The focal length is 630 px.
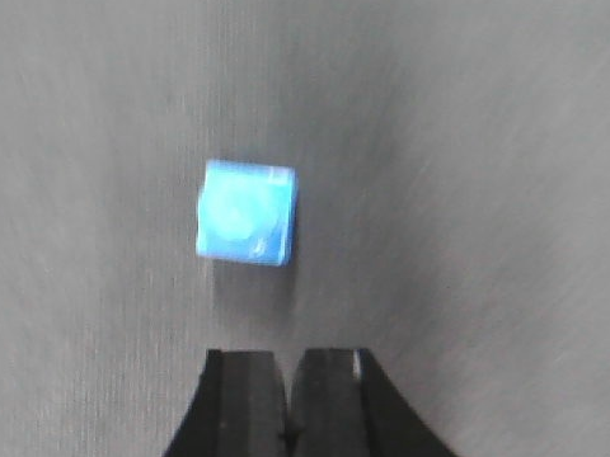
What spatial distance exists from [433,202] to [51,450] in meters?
0.177

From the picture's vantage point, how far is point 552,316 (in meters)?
0.245

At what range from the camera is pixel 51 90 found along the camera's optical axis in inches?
9.92

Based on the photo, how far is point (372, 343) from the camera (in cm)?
24.9

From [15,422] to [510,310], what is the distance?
0.196 meters

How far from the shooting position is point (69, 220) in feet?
0.818

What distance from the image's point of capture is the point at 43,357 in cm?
24.7

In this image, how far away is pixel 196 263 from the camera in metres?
0.246

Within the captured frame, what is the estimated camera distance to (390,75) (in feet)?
0.821

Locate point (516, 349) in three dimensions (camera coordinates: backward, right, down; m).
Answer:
(-0.246, 0.081, 0.047)

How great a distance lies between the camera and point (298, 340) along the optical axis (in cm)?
24.8

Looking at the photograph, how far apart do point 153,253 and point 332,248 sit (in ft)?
0.231

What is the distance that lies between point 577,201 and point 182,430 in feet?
0.650

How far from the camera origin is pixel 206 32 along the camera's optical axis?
0.823 feet

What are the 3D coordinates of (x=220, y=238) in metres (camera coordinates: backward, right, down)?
(-0.216, -0.029, 0.003)

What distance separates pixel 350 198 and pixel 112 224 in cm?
9.4

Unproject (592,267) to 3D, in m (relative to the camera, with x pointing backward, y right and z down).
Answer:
(-0.246, 0.109, 0.015)
